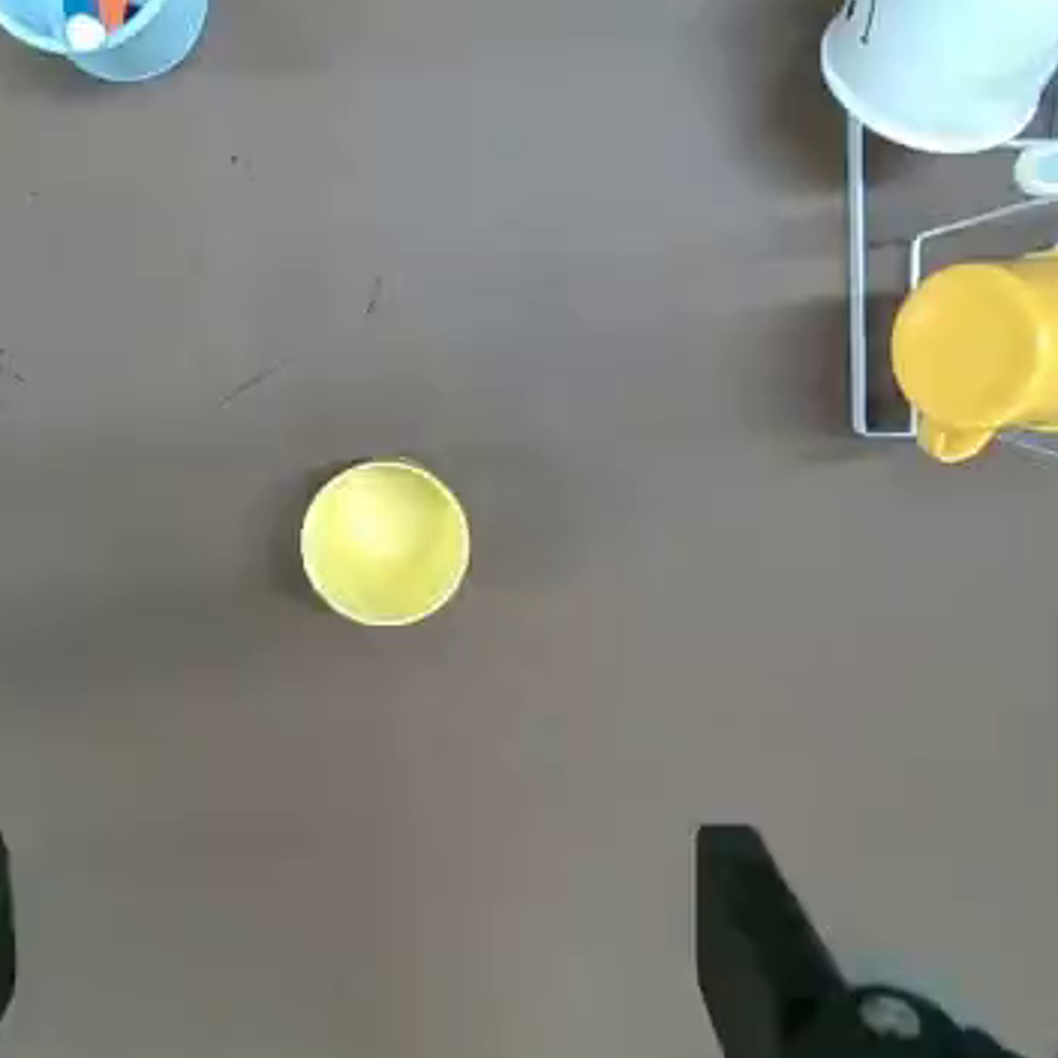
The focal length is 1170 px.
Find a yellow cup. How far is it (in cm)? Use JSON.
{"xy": [383, 542], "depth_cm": 59.3}
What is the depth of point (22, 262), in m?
0.590
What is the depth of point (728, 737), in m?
0.626
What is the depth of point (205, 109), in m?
0.579
